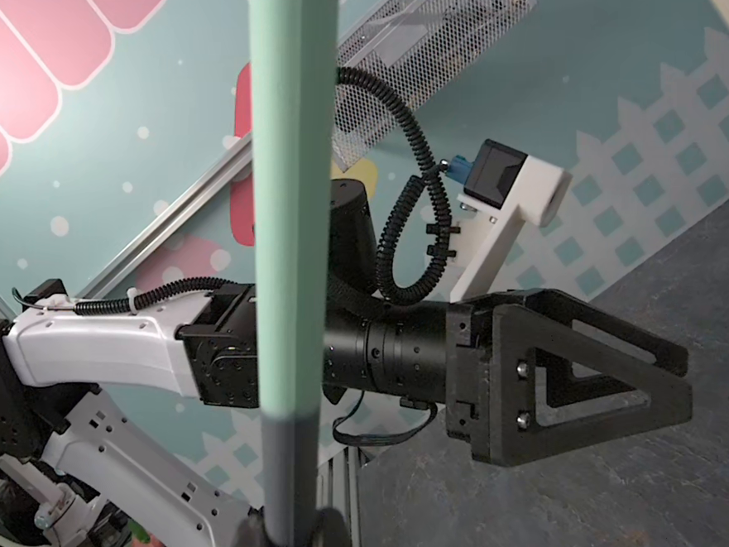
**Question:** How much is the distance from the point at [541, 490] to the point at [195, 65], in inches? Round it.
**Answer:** around 24 inches

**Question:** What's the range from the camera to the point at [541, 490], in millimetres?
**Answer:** around 565 millimetres

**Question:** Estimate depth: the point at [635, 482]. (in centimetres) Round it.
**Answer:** around 51 centimetres

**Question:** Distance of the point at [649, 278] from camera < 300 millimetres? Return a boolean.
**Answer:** false

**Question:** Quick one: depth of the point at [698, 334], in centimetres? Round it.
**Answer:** around 59 centimetres

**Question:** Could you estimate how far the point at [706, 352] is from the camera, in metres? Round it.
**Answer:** around 0.57 metres

